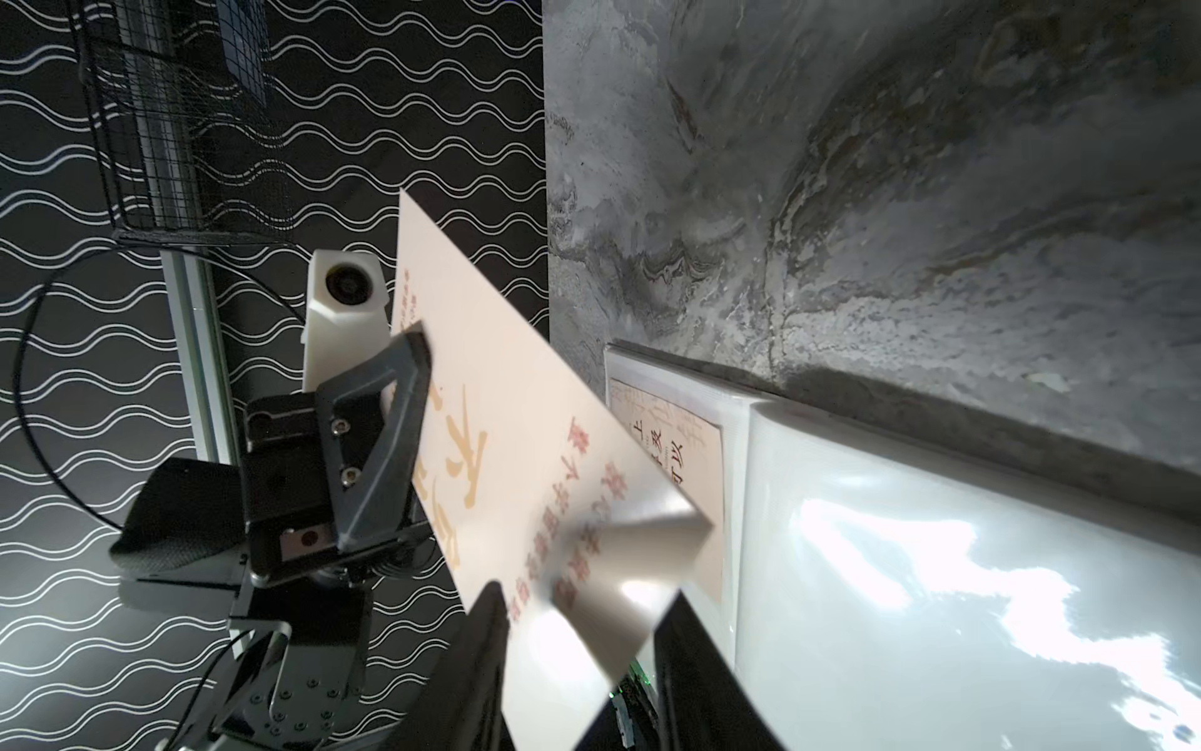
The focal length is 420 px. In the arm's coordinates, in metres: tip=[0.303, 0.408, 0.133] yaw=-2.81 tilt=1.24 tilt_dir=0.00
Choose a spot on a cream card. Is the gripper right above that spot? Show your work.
Cream card: at (520, 424)
Where the gripper would land: (584, 607)
Offset right in the picture ≈ -0.016 m
Offset up in the picture ≈ 0.036 m
Picture right, in the arm's axes = (cos(yaw), sin(yaw)) = (cos(-2.81), sin(-2.81)) = (-0.946, -0.326)
Picture up, in the arm's axes = (-sin(yaw), cos(yaw)) = (0.326, -0.946)
Move = offset right × picture right + offset up × picture up = -0.016 × (-0.946, -0.326) + 0.036 × (0.326, -0.946) = (0.027, -0.029) m
New position = tip + move = (0.303, 0.408) + (0.027, -0.029) = (0.330, 0.379) m
Distance to move = √(0.027² + (-0.029)²) = 0.040 m
Lined up (within 0.02 m)? 0.040 ≥ 0.02, so no
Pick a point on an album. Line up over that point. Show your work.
Album: at (909, 585)
Where the gripper would land: (584, 607)
Offset right in the picture ≈ 0.005 m
Offset up in the picture ≈ -0.016 m (measured in the arm's xy plane; from this camera angle, the point appears above the landing spot)
Picture right, in the arm's axes = (cos(yaw), sin(yaw)) = (cos(-2.81), sin(-2.81)) = (-0.946, -0.326)
Picture up, in the arm's axes = (-sin(yaw), cos(yaw)) = (0.326, -0.946)
Move = offset right × picture right + offset up × picture up = 0.005 × (-0.946, -0.326) + (-0.016) × (0.326, -0.946) = (-0.010, 0.014) m
New position = tip + move = (0.303, 0.408) + (-0.010, 0.014) = (0.293, 0.422) m
Distance to move = √((-0.010)² + 0.014²) = 0.017 m
Already lined up (within 0.02 m)? 0.017 < 0.02, so yes
